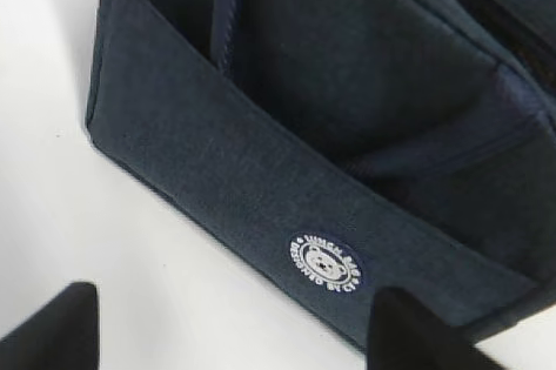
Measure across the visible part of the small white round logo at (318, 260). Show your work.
Real span ≈ 3.4 cm
Edge pixels: (290, 249), (360, 278)
Span in pixels = √((360 - 290)² + (278 - 249)²) = 76 px
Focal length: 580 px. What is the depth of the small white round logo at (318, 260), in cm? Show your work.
Depth = focal length × real span / span in pixels = 580 × 3.4 / 76 = 25.9 cm
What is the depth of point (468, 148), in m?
0.185
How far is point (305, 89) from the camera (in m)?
0.223
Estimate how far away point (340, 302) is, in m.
0.281
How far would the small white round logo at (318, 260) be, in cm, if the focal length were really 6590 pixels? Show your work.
Depth = focal length × real span / span in pixels = 6590 × 3.4 / 76 = 294.8 cm
